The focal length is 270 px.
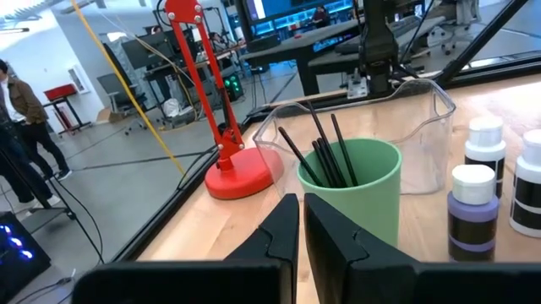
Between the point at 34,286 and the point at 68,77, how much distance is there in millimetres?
4781

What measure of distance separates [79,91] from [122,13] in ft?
5.907

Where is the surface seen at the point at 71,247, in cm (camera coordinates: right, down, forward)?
(-161.7, 74.1, 217.6)

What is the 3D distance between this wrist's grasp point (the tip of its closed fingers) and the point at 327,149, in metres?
0.162

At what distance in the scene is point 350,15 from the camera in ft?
5.007

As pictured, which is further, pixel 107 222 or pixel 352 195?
pixel 107 222

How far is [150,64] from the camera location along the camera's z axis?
161.78 inches

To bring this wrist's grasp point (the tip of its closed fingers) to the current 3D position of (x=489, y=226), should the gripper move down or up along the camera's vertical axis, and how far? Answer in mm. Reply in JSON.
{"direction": "down", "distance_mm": 37}

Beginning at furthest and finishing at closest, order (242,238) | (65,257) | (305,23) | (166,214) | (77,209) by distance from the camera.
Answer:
(77,209)
(65,257)
(305,23)
(166,214)
(242,238)

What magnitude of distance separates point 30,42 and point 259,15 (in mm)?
5781

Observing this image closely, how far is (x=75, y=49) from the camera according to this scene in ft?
16.685

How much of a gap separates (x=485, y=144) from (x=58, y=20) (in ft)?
21.433

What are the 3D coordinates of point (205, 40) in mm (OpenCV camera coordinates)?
(-103, -175, 419)

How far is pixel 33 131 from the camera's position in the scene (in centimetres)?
319.7

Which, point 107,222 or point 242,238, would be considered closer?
point 242,238

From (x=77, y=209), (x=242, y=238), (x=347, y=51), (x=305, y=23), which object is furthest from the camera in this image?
(x=77, y=209)

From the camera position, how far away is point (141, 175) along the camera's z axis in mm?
3066

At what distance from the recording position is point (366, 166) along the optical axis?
26.3 centimetres

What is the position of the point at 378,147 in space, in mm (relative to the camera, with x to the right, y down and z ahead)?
(95, -7, 246)

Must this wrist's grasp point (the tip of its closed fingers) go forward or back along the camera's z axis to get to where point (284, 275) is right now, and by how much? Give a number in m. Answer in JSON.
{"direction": "back", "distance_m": 0.068}

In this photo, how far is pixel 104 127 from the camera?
553.9cm

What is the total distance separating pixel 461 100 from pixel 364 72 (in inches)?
9.36

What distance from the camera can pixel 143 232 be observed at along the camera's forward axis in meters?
0.426

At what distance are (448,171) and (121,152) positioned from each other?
4.442m

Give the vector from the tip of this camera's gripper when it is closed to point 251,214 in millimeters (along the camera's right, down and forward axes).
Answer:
(-42, 72, 304)

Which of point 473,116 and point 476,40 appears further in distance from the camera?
point 476,40

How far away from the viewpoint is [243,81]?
5.597 m
